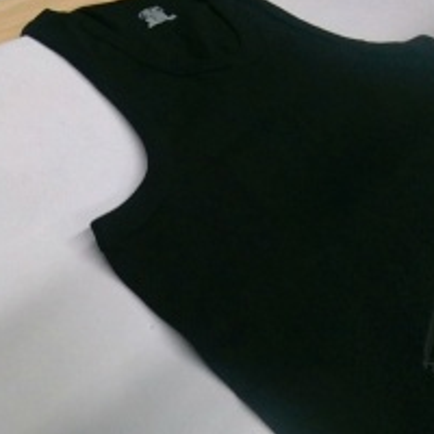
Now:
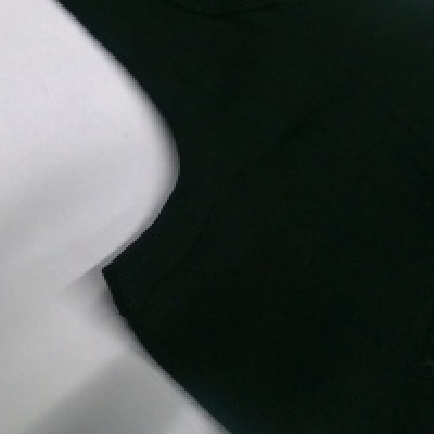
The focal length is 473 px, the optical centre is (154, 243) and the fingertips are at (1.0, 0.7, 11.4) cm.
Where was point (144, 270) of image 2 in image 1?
[118, 227]
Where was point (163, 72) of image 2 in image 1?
[144, 113]
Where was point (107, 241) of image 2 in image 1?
[95, 211]
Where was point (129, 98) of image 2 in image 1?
[119, 129]
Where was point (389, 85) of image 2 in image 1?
[311, 118]
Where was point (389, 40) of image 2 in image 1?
[316, 87]
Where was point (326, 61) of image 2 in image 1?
[264, 103]
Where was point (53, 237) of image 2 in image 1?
[62, 209]
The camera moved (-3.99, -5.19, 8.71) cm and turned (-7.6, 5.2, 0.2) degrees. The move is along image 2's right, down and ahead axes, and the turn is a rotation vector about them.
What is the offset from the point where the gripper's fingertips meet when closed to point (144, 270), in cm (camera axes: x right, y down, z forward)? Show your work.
Match in image 1: (118, 227)
Lens distortion: small
With the camera's turn undone = (118, 227) rotated by (7.6, -5.2, -0.2) degrees = (73, 163)
Parallax in y = 163 - 270 = -107 px
Pixels from centre = 163 - 243 = -80 px
Depth = (focal length · move down - pixels from centre · move ahead) / parallax = (473 · (-5.19) - (-80) · 8.71) / (-107) = (-2454.87 - (-696.8)) / (-107) = -1758.07 / (-107) = 16.4 cm
Right of the camera = (x - centre x) · depth / focal length = (144 - 154) · 16.4 / 473 = -0.3 cm
Down from the camera = (y - centre y) · depth / focal length = (270 - 243) · 16.4 / 473 = 0.9 cm
From the fingertips = (right, down, depth) - fingertips = (-0.3, 0.9, 16.4) - (1.0, 0.7, 11.4) = (-1.3, 0.2, 5.0) cm
Between the fingers? no
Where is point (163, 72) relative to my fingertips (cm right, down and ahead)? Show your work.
Match in image 1: (144, 113)
Lens distortion: small
With the camera's turn undone = (144, 113) rotated by (7.6, -5.2, -0.2) degrees = (99, 42)
Parallax in x = 99 - 163 = -64 px
Pixels from centre = 99 - 154 = -55 px
Depth = (focal length · move right - pixels from centre · move ahead) / parallax = (473 · (-3.99) - (-55) · 8.71) / (-64) = (-1887.27 - (-479.05)) / (-64) = -1408.22 / (-64) = 22.0 cm
Right of the camera = (x - centre x) · depth / focal length = (163 - 154) · 22.0 / 473 = 0.4 cm
Down from the camera = (y - centre y) · depth / focal length = (72 - 243) · 22.0 / 473 = -8.0 cm
From the fingertips = (right, down, depth) - fingertips = (0.4, -8.0, 22.0) - (1.0, 0.7, 11.4) = (-0.6, -8.7, 10.6) cm
Between the fingers? no
